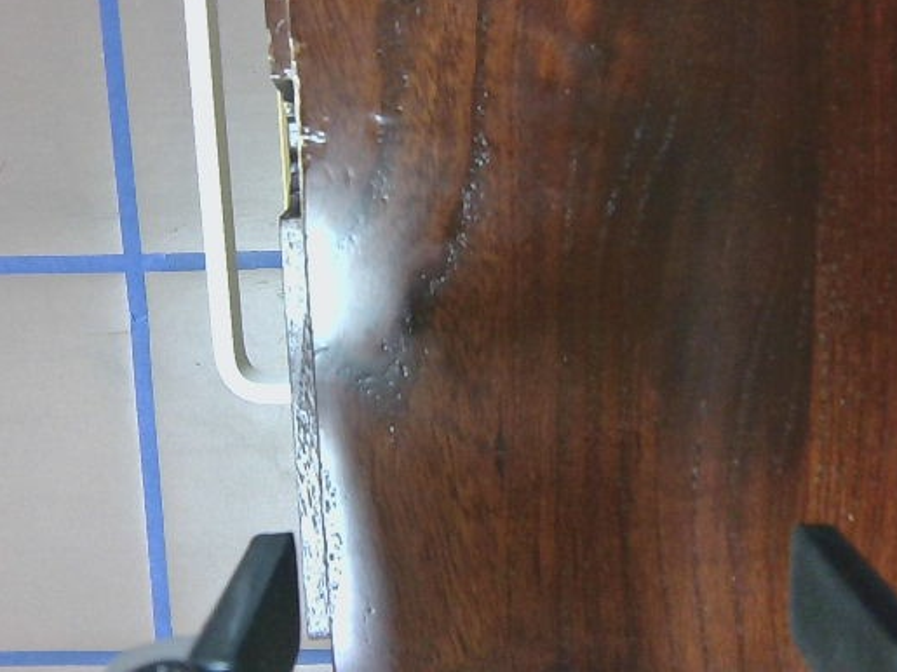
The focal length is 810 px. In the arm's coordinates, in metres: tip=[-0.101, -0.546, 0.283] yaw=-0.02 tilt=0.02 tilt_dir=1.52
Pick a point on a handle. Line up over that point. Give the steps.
Handle: at (218, 148)
Spot straight below the gripper: (519, 429)
Gap right in the picture ≈ -0.100 m
Gap up in the picture ≈ 0.086 m
Picture right, in the arm's axes = (cos(yaw), sin(yaw)) = (cos(-0.02), sin(-0.02)) = (1.000, -0.020)
Picture up, in the arm's axes = (-sin(yaw), cos(yaw)) = (0.020, 1.000)
Move = gap right × picture right + gap up × picture up = -0.100 × (1.000, -0.020) + 0.086 × (0.020, 1.000) = (-0.098, 0.088) m
Goal = tip + move = (-0.101, -0.546) + (-0.098, 0.088) = (-0.199, -0.458) m
Length of the move = √((-0.098)² + 0.088²) = 0.132 m
Lined up to begin with (within 0.02 m)? 0.132 ≥ 0.02, so no
